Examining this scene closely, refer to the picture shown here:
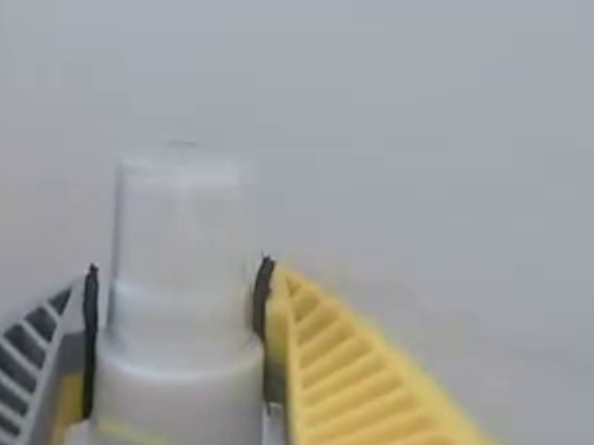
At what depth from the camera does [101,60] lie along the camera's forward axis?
86.3 centimetres

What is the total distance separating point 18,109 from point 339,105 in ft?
1.236

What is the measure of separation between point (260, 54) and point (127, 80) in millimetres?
151

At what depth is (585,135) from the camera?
651 millimetres

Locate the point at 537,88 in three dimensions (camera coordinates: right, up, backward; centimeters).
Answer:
(17.3, 9.8, -66.4)

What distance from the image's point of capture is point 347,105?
0.737m

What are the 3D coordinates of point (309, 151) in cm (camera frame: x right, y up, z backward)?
(1.1, 6.0, -75.6)

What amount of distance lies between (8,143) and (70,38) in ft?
0.458

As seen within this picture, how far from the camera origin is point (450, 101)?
0.697 meters

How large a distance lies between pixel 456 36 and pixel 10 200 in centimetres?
50.8

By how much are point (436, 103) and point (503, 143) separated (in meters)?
0.060

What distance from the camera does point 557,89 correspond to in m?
0.658

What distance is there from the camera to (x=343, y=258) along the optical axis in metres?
0.747

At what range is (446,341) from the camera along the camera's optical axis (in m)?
0.710

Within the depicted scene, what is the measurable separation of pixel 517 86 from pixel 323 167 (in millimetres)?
169

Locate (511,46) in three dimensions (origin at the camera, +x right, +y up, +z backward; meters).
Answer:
(0.157, 0.130, -0.670)

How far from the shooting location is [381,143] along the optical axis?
0.725 metres

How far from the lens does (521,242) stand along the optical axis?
0.677 meters
